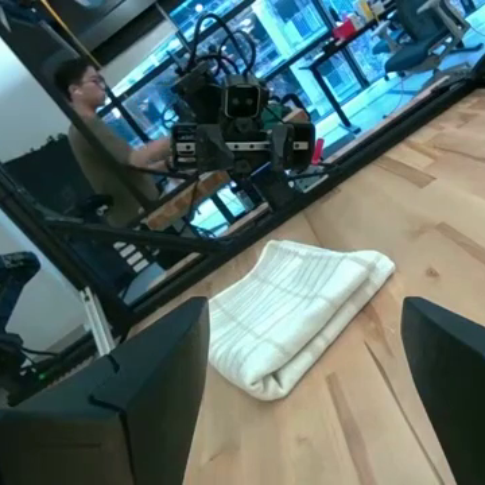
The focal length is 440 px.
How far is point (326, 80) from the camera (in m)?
4.038
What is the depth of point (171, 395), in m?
0.075
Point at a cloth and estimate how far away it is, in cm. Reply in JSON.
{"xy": [282, 314], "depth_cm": 43.7}
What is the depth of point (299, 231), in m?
0.681
